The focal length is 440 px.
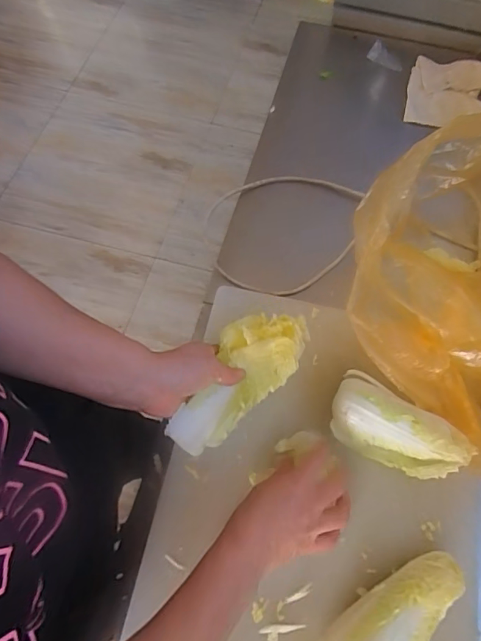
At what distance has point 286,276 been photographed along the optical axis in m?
0.708

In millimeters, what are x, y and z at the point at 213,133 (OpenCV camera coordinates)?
(-103, -707, 1576)

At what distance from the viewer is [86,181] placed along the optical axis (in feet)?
4.980

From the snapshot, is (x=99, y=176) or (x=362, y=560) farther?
(x=99, y=176)

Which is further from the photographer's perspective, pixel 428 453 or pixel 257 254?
pixel 257 254

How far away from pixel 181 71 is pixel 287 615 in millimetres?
1721

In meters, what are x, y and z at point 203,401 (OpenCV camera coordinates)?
(-0.035, 0.078, 0.484)

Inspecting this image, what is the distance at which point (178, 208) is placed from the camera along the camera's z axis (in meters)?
1.512

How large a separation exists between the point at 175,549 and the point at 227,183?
1.273 metres

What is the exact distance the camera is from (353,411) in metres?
0.487

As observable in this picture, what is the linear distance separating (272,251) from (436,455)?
0.373m

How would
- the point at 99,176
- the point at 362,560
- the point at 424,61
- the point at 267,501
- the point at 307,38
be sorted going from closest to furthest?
the point at 267,501 → the point at 362,560 → the point at 424,61 → the point at 307,38 → the point at 99,176

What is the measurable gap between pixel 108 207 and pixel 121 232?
0.101 m

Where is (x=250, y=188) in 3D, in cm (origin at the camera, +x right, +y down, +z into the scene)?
(1.5, -20.4, 65.0)

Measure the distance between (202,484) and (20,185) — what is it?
1377 millimetres

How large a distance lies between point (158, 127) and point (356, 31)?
101.2 cm

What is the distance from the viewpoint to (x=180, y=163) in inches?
61.26

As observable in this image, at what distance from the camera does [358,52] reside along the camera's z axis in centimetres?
75.6

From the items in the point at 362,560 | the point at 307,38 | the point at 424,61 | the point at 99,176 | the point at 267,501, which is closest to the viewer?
the point at 267,501

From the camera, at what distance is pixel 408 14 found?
670 mm

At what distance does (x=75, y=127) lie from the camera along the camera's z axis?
1598mm

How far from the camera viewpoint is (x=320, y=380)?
0.552 metres
